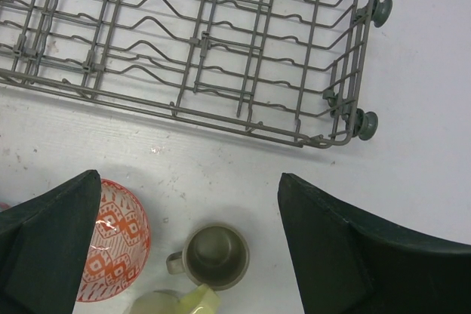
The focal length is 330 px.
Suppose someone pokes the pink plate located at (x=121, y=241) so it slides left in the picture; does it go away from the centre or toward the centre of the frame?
away from the centre
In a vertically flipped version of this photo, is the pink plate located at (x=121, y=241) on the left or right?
left
